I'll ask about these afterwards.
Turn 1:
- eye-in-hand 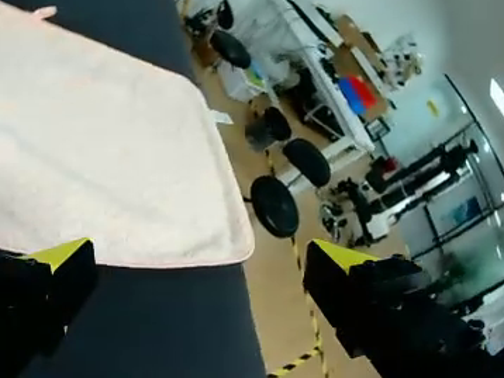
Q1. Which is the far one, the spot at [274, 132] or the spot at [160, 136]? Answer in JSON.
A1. {"estimate": "spot at [274, 132]"}

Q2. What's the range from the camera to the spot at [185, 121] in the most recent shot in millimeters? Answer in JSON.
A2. {"estimate_mm": 465}

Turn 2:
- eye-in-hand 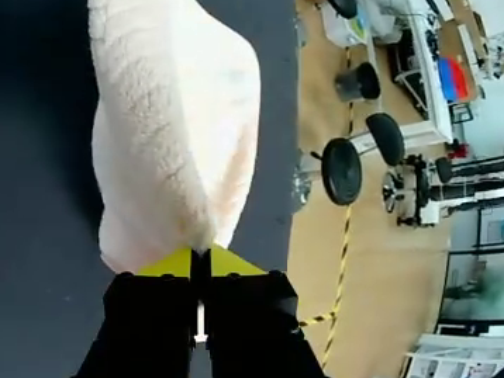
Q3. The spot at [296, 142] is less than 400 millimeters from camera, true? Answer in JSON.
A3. {"estimate": false}

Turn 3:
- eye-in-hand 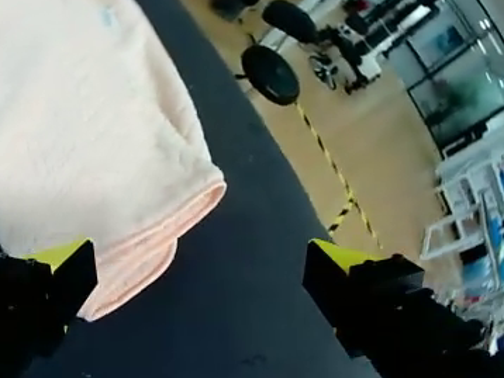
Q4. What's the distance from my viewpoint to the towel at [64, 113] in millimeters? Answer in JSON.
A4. {"estimate_mm": 197}

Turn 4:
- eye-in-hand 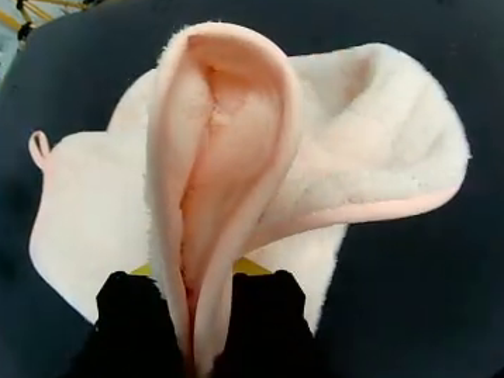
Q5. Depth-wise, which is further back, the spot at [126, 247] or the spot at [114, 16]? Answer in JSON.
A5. {"estimate": "spot at [114, 16]"}

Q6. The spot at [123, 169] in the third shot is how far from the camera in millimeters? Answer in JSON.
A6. {"estimate_mm": 214}

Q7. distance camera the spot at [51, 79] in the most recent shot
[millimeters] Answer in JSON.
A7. {"estimate_mm": 337}

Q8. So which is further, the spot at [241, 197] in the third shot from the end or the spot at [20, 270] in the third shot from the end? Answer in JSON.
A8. {"estimate": "spot at [241, 197] in the third shot from the end"}

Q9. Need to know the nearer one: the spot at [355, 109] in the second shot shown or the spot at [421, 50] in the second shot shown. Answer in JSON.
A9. {"estimate": "spot at [421, 50] in the second shot shown"}

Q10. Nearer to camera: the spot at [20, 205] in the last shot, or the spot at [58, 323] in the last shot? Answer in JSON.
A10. {"estimate": "spot at [58, 323] in the last shot"}

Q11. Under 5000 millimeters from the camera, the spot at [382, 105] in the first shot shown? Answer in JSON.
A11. {"estimate": true}

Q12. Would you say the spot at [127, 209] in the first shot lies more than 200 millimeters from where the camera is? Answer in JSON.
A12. {"estimate": true}

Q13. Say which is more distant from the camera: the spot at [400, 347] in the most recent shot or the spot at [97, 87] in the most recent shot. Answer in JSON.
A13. {"estimate": "spot at [97, 87] in the most recent shot"}

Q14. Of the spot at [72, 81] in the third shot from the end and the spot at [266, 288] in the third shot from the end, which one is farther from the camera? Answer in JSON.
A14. {"estimate": "spot at [72, 81] in the third shot from the end"}

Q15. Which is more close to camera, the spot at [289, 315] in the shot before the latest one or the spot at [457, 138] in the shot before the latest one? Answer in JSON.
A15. {"estimate": "spot at [289, 315] in the shot before the latest one"}

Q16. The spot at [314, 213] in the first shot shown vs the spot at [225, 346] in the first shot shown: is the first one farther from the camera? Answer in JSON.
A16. {"estimate": true}

